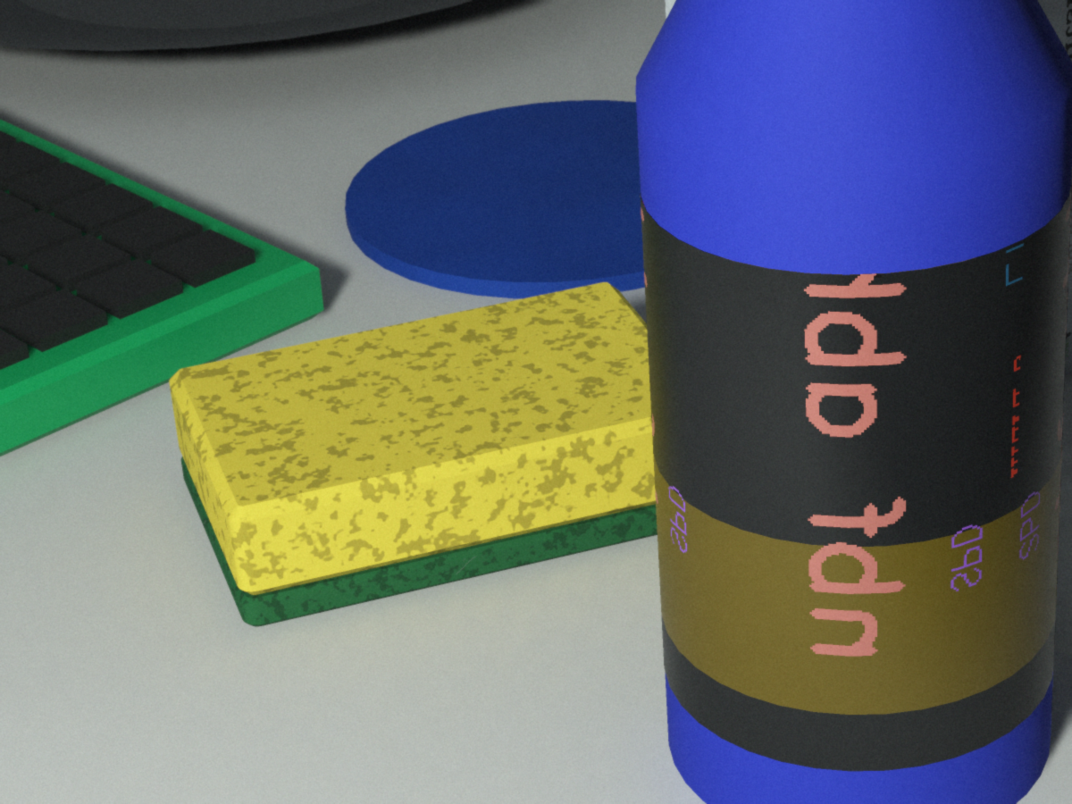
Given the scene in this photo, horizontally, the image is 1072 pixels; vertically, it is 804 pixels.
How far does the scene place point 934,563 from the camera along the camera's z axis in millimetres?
370

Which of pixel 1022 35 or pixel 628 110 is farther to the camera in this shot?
pixel 628 110

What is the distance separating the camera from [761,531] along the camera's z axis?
372mm

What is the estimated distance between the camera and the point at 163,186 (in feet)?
2.070

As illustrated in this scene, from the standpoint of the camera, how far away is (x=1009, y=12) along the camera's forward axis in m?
0.348

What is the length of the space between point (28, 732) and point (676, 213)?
6.01 inches

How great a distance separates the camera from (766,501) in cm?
36.9

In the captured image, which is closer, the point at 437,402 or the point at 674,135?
the point at 674,135

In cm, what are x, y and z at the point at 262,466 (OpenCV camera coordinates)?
(-4.8, 1.1, 45.9)

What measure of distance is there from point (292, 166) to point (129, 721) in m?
0.229

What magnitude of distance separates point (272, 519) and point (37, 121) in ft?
0.843

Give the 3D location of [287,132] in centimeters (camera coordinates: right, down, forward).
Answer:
(-6.3, -6.8, 65.5)

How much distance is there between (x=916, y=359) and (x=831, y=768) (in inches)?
2.74

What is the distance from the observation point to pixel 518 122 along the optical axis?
2.101 ft

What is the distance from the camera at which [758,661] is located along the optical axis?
0.383m

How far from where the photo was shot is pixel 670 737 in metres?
0.417

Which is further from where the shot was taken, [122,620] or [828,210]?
[122,620]
